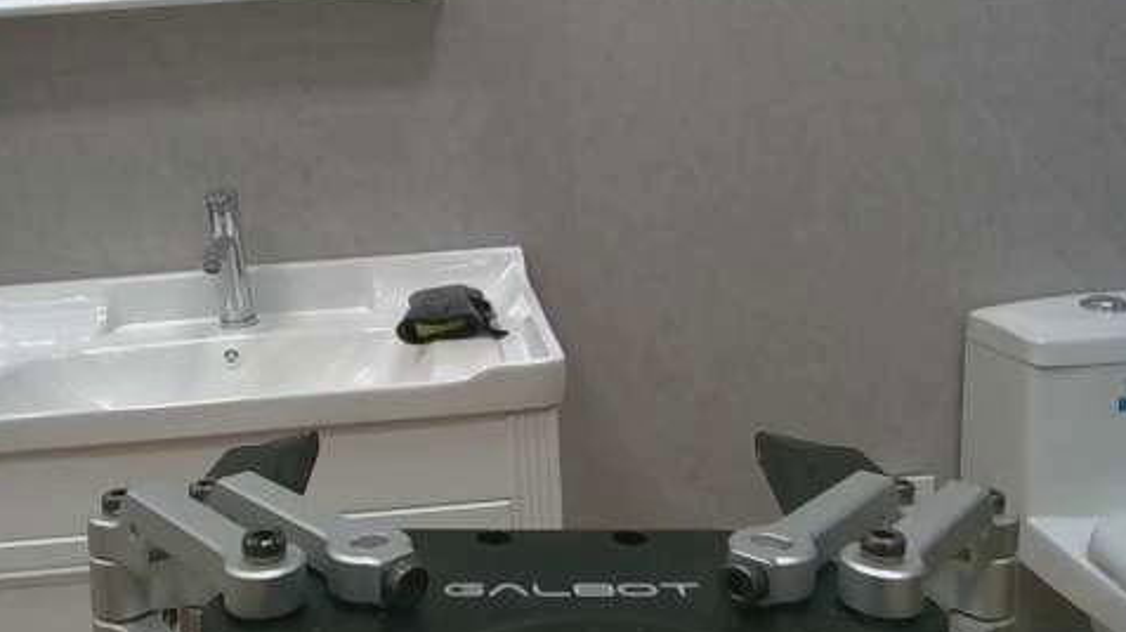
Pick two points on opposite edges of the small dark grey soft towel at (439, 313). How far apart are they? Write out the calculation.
Real size ≈ 11.2 cm
Endpoints: (405, 317), (492, 309)
Apparent size = sqrt((492 - 405)^2 + (317 - 309)^2) = 87 px
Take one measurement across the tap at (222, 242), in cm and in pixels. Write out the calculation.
Real size ≈ 18.6 cm
Endpoints: (214, 192), (236, 325)
Apparent size = sqrt((236 - 214)^2 + (325 - 192)^2) = 135 px
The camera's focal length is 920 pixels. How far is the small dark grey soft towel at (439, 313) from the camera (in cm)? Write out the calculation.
Distance = focal length * real size / apparent size = 920 * 11.2 / 87 = 118.4 cm
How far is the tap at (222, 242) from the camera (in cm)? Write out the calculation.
Distance = focal length * real size / apparent size = 920 * 18.6 / 135 = 126.8 cm
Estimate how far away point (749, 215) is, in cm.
135.9
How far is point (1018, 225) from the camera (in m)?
1.385
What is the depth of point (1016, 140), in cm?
136.4
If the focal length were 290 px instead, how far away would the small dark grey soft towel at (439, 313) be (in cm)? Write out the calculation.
Distance = focal length * real size / apparent size = 290 * 11.2 / 87 = 37.3 cm
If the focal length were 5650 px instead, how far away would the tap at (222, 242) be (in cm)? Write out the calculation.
Distance = focal length * real size / apparent size = 5650 * 18.6 / 135 = 778.4 cm
